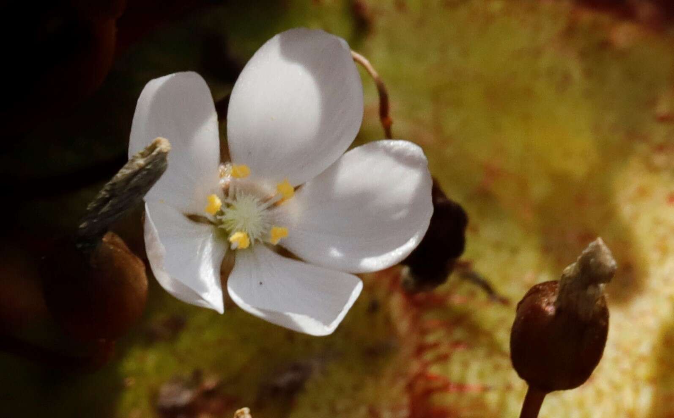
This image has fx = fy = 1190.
Need depth of the brown seed capsule at column 564, row 323 from the camera. Measure in cm. Roughly is fine. -> 6
Tell me how far it is between the brown seed capsule at column 564, row 323 and the white flower at column 277, row 186. Measure in cm. Roughly is fine. -> 2
Before I pick it up, is the white flower at column 277, row 186 wider than 3.4cm? Yes or no? -> No.
